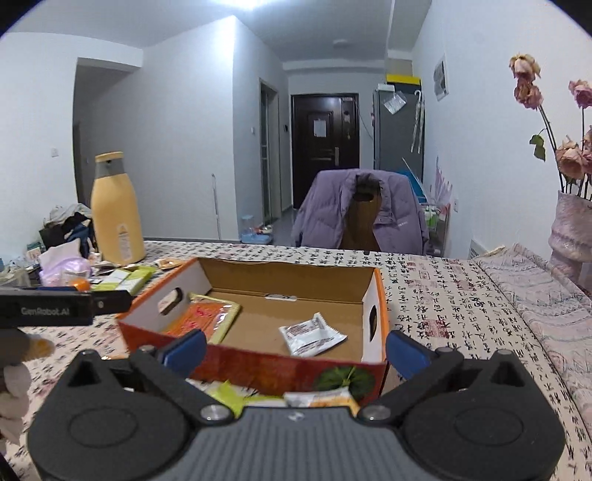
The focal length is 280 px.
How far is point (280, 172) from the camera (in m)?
4.225
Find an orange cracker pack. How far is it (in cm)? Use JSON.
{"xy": [200, 315], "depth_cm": 40.2}
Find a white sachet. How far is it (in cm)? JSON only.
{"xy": [311, 335], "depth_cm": 36.2}
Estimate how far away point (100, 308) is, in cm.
16.3
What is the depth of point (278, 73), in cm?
359.2
